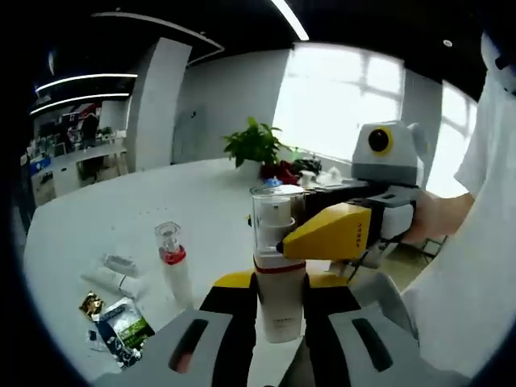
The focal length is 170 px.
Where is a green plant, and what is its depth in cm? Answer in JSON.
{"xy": [256, 144], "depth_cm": 95.8}
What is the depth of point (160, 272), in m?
0.296
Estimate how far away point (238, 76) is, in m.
2.267
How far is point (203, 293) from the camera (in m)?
0.286
